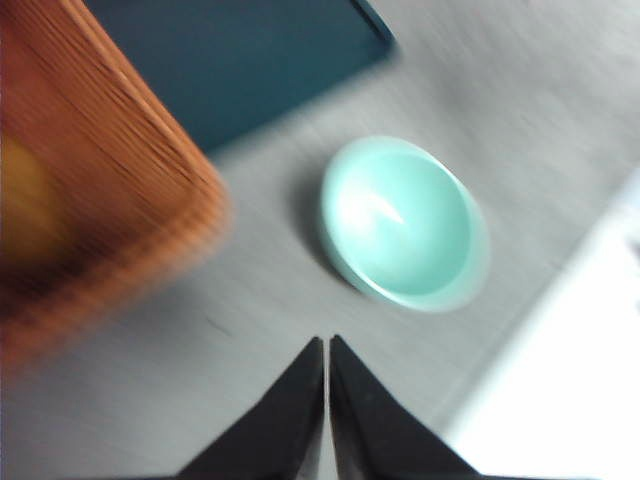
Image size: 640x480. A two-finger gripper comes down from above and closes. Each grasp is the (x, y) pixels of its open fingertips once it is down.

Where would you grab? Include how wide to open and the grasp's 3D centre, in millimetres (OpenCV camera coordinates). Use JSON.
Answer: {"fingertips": [[327, 153], [372, 199]], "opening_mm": 51, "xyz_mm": [18, -50, 356]}

